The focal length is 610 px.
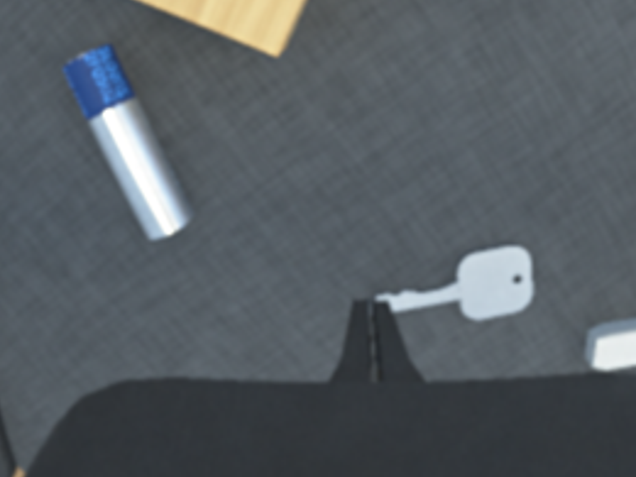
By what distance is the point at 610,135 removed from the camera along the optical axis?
0.203 metres

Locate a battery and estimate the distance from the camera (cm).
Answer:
(128, 140), 18.8 cm

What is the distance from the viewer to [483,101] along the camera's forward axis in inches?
7.84

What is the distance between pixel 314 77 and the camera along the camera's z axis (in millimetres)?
197

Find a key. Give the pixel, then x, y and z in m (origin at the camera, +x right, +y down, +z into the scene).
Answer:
(478,284), at (0.059, 0.018, 0.221)

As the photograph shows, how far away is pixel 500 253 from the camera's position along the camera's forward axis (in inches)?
8.52

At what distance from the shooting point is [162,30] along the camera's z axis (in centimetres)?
19.2

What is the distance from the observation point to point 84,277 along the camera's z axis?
227 mm

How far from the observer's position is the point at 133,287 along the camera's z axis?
0.228m
